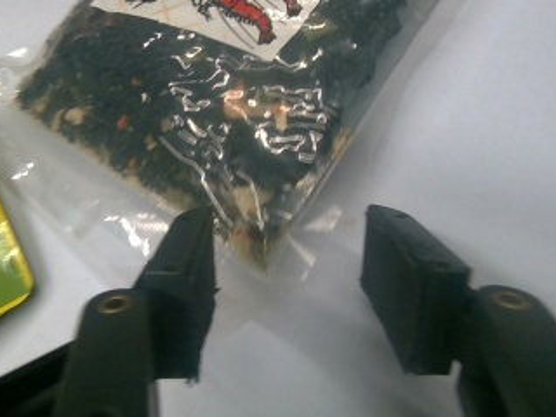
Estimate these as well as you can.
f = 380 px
Prompt: camera to the surface at x=82, y=92 distance pls
(in centimetres) No need to be exact. Leave out the unit.
Response: 15

Prompt: So how far away from us is the surface at x=153, y=238 in this picture, in centimetres? No need to be exact. Leave out the unit.
Response: 14

Prompt: Relative to the camera, is the surface at x=330, y=303 nearer than the surface at x=105, y=204?
Response: yes

Prompt: Depth estimate for the surface at x=348, y=172, please. (in centimetres) No need to be exact. Leave out the unit.
Response: 13

